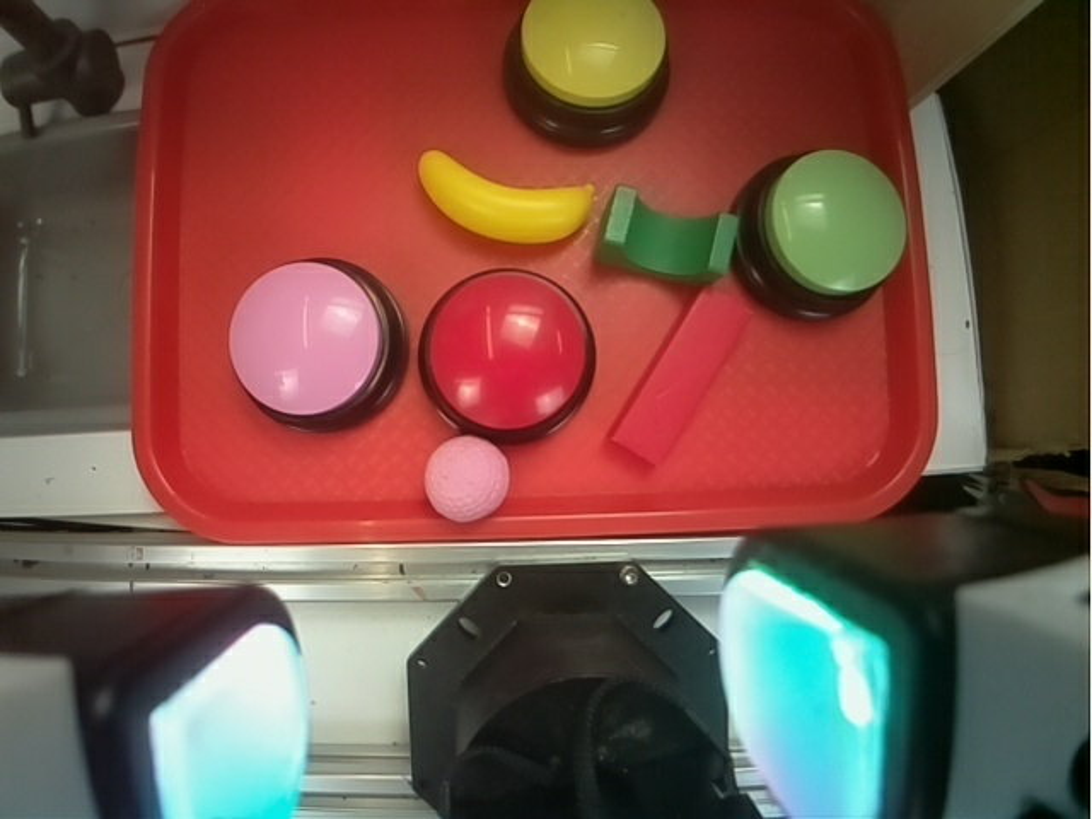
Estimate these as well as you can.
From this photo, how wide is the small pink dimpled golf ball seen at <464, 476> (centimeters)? 3.9 centimeters
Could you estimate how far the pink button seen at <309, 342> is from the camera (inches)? 9.9 inches
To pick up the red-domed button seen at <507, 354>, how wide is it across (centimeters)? 8.2 centimeters
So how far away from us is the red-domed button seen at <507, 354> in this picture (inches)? 10.2 inches
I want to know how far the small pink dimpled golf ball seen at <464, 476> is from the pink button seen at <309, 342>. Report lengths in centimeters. 9.3 centimeters
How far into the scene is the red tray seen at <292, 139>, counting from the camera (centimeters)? 28.8 centimeters
